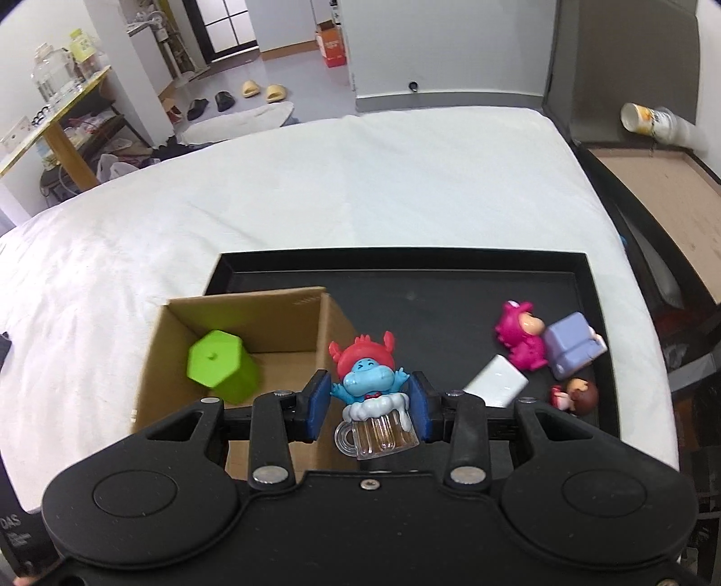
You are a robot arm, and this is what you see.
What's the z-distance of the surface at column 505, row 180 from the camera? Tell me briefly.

39.7 centimeters, roughly.

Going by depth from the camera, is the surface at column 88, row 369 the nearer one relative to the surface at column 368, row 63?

Yes

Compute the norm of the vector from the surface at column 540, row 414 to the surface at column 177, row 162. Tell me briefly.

Around 70.2 centimeters, point to point.

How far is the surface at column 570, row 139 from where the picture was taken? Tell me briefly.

Roughly 50.8 centimeters.

